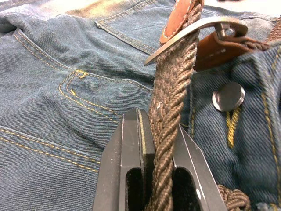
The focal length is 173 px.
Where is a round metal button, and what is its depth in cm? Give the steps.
Location: (228, 96)
Edges: (214, 106), (243, 88)
Apparent span = √((243 − 214)² + (106 − 88)²) = 34 px
Actual span ≈ 1.6 cm
Distance = focal length × actual span ÷ apparent span = 173 × 1.6 ÷ 34 = 8.1 cm
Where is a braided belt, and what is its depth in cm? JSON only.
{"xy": [168, 110], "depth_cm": 6.3}
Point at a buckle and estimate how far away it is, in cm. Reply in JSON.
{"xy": [202, 24], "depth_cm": 6.7}
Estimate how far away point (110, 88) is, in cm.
14.6
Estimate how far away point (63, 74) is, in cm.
16.7
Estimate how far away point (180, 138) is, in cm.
6.7
